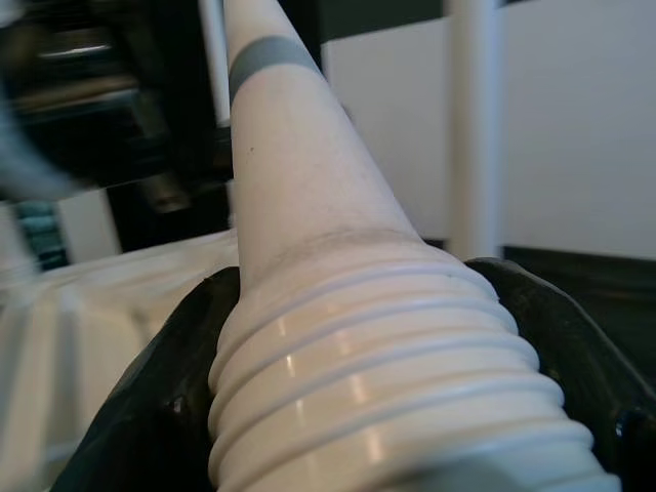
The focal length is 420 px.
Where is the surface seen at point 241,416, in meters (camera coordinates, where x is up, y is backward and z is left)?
(-0.026, -0.061, 0.013)

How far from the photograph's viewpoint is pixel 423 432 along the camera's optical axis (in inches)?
2.10

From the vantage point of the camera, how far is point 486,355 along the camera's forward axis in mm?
62

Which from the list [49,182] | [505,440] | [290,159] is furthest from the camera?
[49,182]

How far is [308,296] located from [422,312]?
17mm

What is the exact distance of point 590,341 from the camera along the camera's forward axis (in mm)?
64

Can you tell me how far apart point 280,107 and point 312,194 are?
2.6cm

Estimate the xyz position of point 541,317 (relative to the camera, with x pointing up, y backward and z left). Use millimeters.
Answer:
(-13, -68, -35)

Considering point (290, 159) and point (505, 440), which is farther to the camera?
point (290, 159)

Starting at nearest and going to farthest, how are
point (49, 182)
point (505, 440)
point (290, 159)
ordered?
point (505, 440), point (290, 159), point (49, 182)

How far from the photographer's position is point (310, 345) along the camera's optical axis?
0.060m

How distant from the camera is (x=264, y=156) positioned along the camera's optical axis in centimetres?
7.9

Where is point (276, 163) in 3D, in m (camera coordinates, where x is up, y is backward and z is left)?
(0.014, -0.076, 0.010)

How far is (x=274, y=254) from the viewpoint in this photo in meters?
0.066

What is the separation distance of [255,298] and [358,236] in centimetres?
1.8

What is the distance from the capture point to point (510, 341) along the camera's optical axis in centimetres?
6.4

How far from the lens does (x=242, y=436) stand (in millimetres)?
60

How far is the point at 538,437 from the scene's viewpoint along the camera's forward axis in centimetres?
5.6

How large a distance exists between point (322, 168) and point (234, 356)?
0.035 metres

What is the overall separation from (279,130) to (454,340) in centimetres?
5.0

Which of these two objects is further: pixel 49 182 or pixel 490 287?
pixel 49 182

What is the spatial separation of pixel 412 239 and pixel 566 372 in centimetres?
3.2

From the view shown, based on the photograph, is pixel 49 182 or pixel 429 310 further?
pixel 49 182
